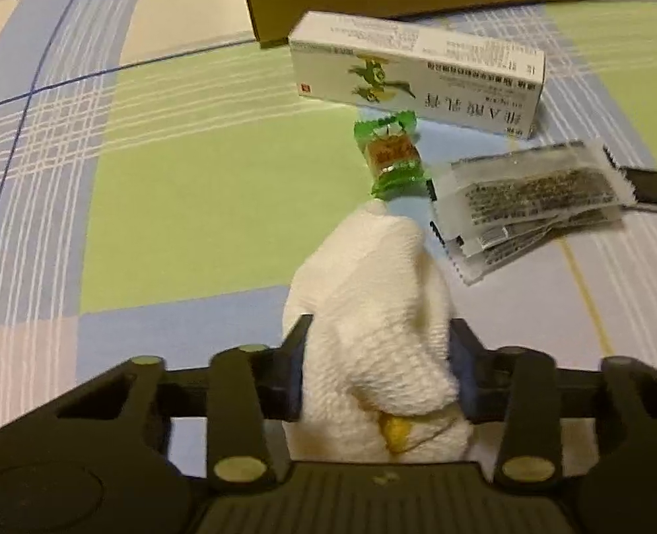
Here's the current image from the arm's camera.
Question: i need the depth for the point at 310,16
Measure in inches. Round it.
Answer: approx. 9 in

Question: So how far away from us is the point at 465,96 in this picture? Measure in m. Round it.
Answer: approx. 0.22 m

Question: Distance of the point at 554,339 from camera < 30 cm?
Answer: yes

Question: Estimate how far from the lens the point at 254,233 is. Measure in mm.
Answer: approx. 216 mm

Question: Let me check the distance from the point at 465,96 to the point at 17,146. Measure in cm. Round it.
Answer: approx. 27 cm

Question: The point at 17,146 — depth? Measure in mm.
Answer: approx. 261 mm

